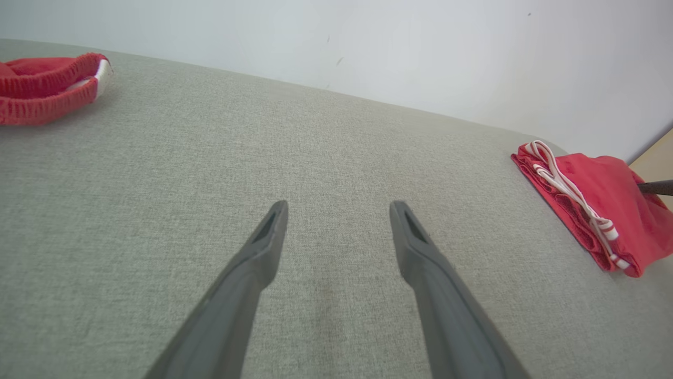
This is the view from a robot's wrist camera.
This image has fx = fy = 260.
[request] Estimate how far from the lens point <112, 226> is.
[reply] Around 141 millimetres.
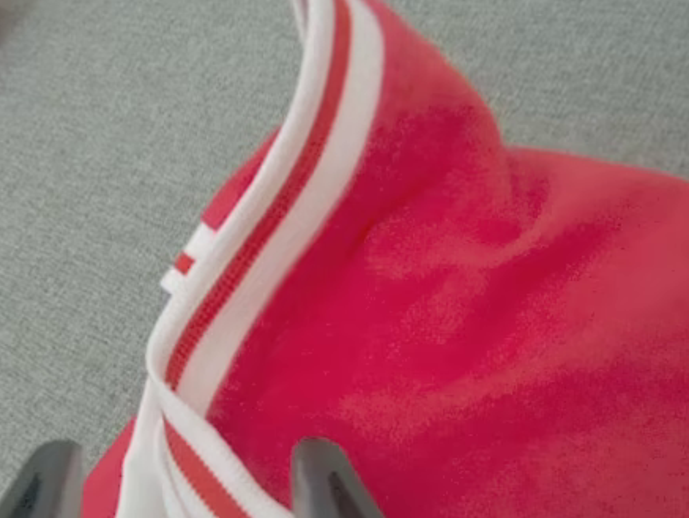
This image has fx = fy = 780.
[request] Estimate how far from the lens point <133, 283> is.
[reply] Around 199 millimetres.
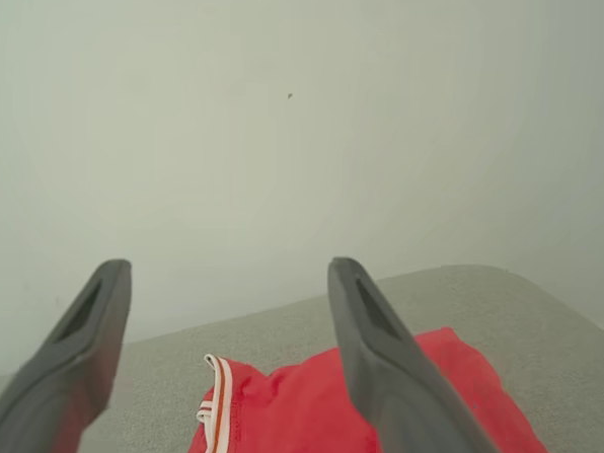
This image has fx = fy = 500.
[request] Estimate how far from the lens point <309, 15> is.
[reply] Around 601 millimetres.
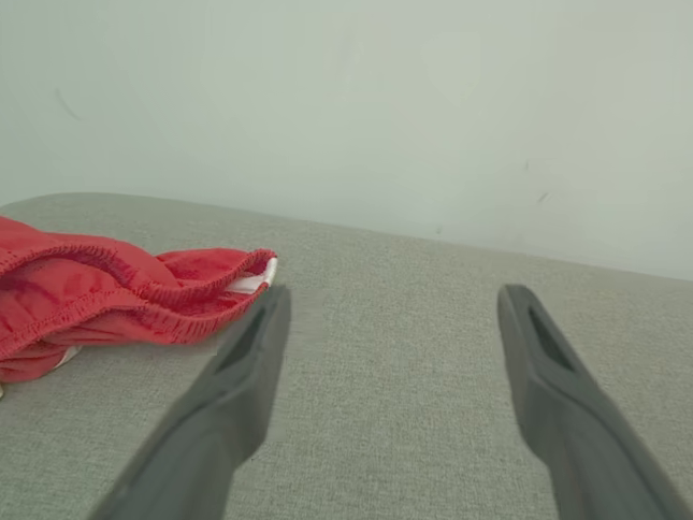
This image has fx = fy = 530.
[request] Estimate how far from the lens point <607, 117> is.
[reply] Around 566 millimetres.
